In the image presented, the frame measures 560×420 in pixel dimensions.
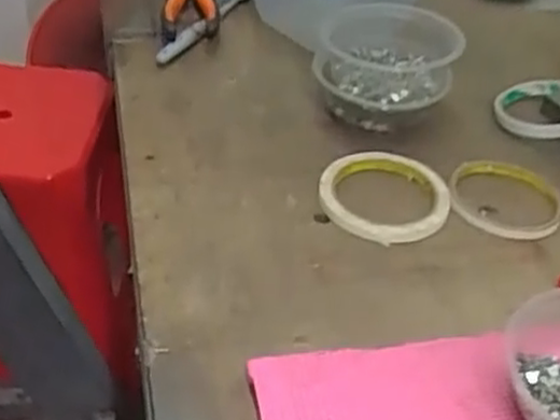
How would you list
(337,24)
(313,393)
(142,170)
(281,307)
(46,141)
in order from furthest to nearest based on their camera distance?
(46,141) > (337,24) > (142,170) > (281,307) > (313,393)

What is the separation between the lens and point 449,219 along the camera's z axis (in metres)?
0.588

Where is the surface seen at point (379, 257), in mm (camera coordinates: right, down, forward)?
(69, 33, 558)

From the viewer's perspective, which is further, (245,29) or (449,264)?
(245,29)

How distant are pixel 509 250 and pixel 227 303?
8.21 inches

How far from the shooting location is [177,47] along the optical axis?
0.742 m

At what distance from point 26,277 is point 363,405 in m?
0.528

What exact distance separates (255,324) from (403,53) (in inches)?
11.58

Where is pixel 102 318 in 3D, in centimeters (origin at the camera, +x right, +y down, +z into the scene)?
(-27.1, 16.6, 121.5)

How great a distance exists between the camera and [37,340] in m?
0.956

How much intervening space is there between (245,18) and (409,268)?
0.365 metres

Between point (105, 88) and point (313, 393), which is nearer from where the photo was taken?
point (313, 393)

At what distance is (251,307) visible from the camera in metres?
0.521

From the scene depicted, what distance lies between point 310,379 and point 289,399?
0.019 m

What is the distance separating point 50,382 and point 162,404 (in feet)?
2.084

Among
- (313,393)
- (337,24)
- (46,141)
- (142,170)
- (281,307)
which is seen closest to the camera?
(313,393)

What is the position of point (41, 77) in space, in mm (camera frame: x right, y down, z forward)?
(-346, -193, 1148)

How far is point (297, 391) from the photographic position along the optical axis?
44.8 cm

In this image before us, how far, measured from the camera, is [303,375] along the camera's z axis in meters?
0.457

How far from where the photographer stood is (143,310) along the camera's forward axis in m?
0.513

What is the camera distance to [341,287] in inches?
21.10

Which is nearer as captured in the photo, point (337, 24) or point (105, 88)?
point (337, 24)

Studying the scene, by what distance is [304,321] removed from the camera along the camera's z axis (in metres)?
0.517
